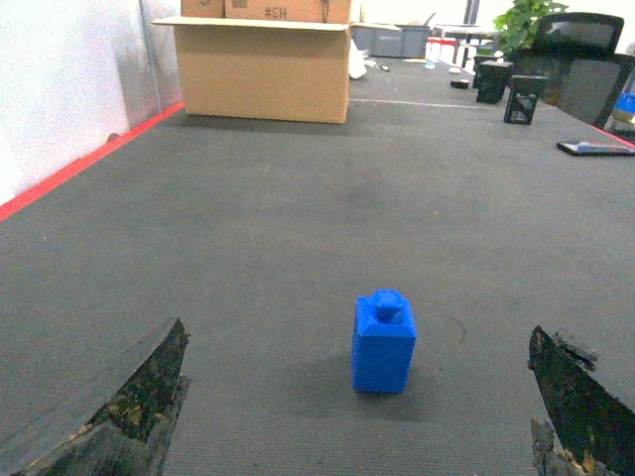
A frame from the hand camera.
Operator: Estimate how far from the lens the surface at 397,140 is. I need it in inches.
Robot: About 40.0 in from the camera.
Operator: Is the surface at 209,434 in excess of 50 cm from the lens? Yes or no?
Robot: no
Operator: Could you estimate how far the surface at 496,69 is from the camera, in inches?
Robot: Around 56.9 in.
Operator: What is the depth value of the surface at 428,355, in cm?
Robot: I'd estimate 38.9 cm.
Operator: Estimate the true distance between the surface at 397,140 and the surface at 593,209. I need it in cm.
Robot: Somewhere around 47.4 cm.
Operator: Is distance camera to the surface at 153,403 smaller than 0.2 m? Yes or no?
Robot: yes
